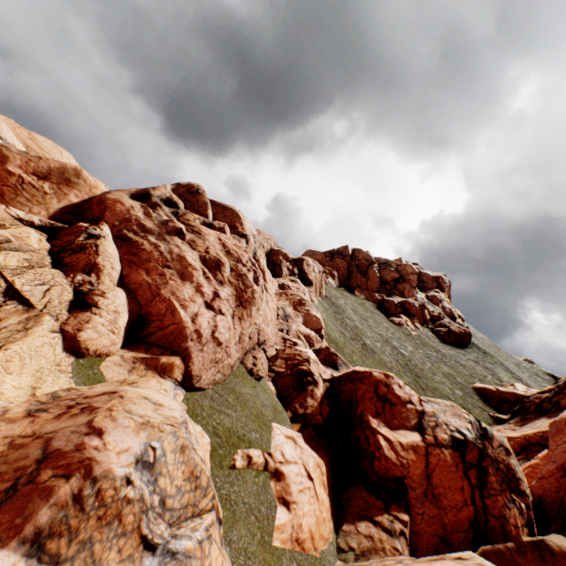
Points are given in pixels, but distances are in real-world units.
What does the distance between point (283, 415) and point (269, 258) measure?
30989mm

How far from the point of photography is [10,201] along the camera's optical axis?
9.48 m

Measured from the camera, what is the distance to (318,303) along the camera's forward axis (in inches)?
1672

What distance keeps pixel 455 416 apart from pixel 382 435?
200 inches

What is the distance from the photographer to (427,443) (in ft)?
39.5

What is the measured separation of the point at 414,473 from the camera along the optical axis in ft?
36.5

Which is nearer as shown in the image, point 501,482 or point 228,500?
point 228,500

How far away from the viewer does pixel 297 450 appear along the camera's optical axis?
1033cm

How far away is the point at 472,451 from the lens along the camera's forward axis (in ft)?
40.5

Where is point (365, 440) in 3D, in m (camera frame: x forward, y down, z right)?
(11.83, 6.60, 3.46)

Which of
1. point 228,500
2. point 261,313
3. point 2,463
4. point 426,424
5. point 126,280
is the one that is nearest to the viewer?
point 2,463

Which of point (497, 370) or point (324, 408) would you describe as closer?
point (324, 408)

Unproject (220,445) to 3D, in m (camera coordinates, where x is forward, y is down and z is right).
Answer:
(8.54, 4.90, -1.88)

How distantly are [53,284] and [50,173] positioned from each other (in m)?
5.01

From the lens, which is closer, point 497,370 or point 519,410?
point 519,410

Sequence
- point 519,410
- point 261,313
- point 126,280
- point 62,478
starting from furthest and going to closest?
point 519,410 → point 261,313 → point 126,280 → point 62,478

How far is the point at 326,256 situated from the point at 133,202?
5761 centimetres

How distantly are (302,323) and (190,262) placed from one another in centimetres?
1711

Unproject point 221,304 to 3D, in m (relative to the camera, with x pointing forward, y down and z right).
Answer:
(11.48, 0.88, -2.49)

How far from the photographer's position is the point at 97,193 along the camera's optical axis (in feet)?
39.4

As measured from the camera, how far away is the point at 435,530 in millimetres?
10602

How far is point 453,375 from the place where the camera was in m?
42.5

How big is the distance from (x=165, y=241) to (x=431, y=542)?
15267 millimetres
